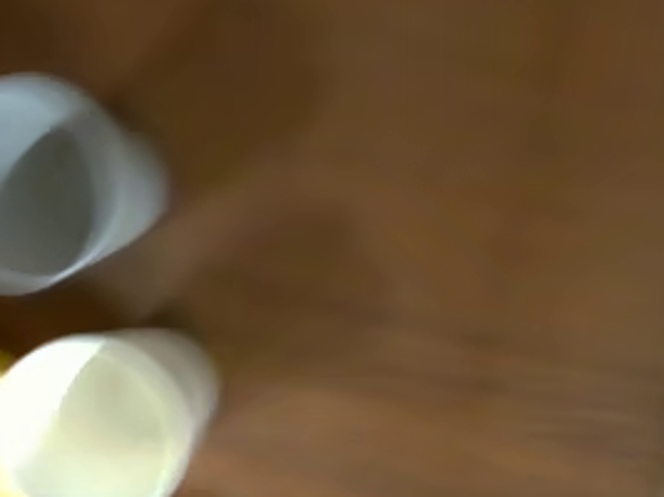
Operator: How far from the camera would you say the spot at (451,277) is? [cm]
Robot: That's 37.3 cm.
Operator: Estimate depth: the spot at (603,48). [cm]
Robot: The depth is 35.8 cm.
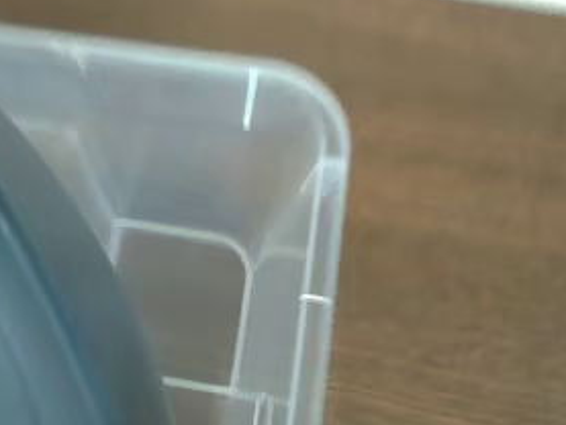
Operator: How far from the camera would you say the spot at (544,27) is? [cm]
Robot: That's 41.0 cm.
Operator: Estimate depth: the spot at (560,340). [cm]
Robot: The depth is 34.4 cm.
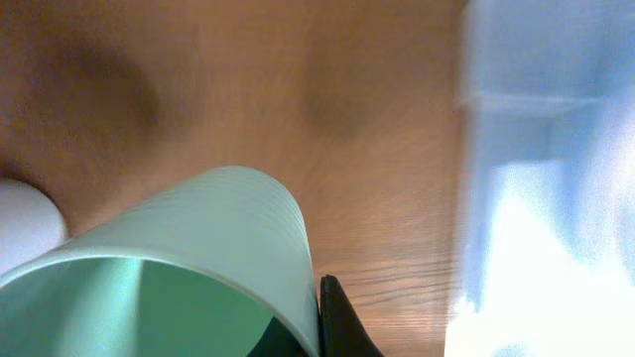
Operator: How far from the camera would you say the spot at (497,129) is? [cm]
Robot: That's 21.6 cm.
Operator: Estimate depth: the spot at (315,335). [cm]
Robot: The depth is 6.8 cm.
